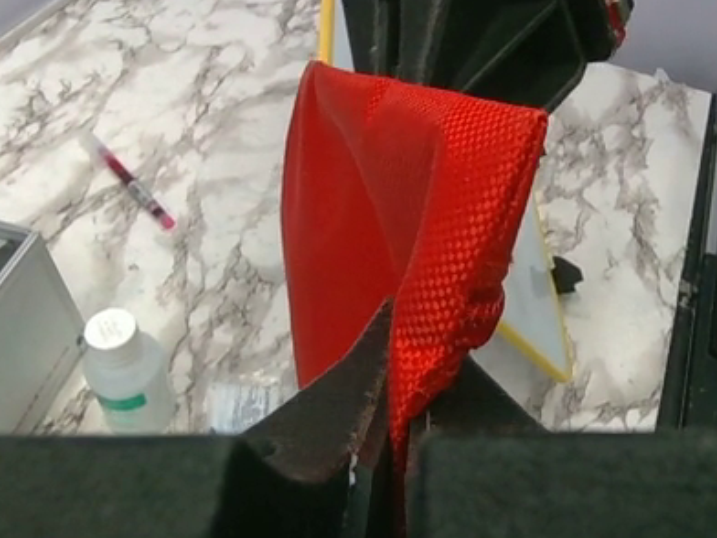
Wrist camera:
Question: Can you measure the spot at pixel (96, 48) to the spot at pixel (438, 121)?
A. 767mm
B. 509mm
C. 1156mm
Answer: A.

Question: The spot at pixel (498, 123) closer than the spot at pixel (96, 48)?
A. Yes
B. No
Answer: A.

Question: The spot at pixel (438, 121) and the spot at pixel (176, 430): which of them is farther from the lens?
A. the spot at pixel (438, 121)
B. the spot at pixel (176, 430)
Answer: B.

